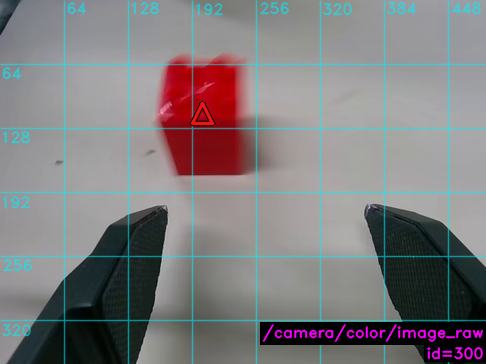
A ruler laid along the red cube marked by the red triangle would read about 0.04 m.
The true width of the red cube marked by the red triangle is 0.03 m.
